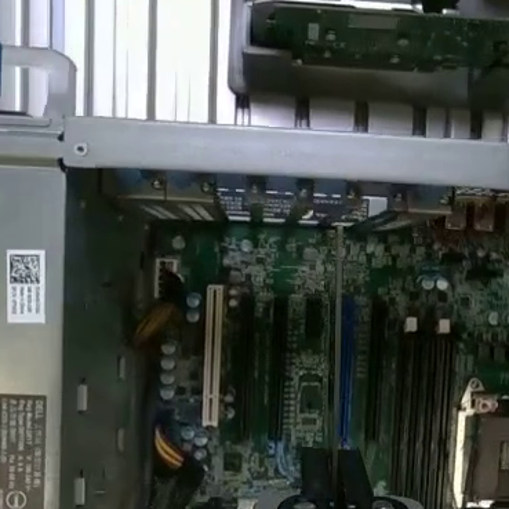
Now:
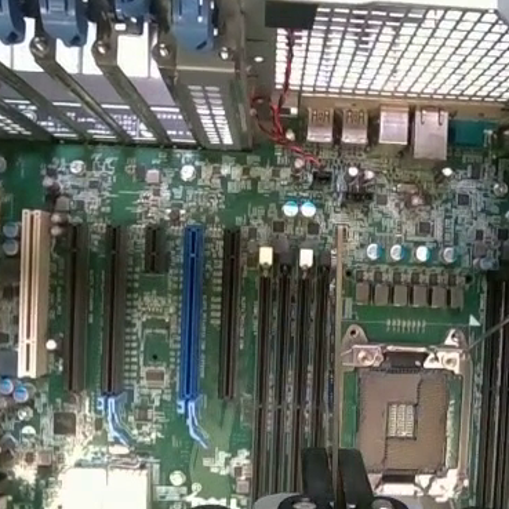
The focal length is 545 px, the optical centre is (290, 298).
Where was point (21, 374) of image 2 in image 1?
[205, 423]
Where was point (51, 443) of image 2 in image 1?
[221, 478]
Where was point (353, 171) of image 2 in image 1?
[481, 253]
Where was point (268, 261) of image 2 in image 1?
[413, 329]
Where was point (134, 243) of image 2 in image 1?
[293, 310]
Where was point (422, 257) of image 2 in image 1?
out of view
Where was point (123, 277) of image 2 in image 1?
[284, 339]
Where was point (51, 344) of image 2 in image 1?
[230, 398]
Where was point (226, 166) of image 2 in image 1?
[371, 244]
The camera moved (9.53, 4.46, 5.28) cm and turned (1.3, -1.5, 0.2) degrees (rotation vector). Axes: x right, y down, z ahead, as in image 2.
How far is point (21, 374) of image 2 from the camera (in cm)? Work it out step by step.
In image 1: (205, 423)
Lens distortion: small
Corrected for the turn = (205, 423) rotated by (-1.3, 1.5, -0.2) degrees = (220, 436)
Shift in x = 220 - 21 = 199 px
Pixels from centre = 220 - 290 = -70 px
Depth = (focal length * move right - pixels from centre * move ahead) / shift = (545 * 9.53 - (-70) * 5.28) / 199 = (5193.85 - (-369.6)) / 199 = 5563.45 / 199 = 28.0 cm
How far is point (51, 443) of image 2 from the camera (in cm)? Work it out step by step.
In image 1: (221, 478)
Lens distortion: small
Corrected for the turn = (221, 478) rotated by (-1.3, 1.5, -0.2) degrees = (236, 491)
Shift in x = 236 - 51 = 185 px
Pixels from centre = 236 - 290 = -54 px
Depth = (focal length * move right - pixels from centre * move ahead) / shift = (545 * 9.53 - (-54) * 5.28) / 185 = (5193.85 - (-285.12)) / 185 = 5478.97 / 185 = 29.6 cm
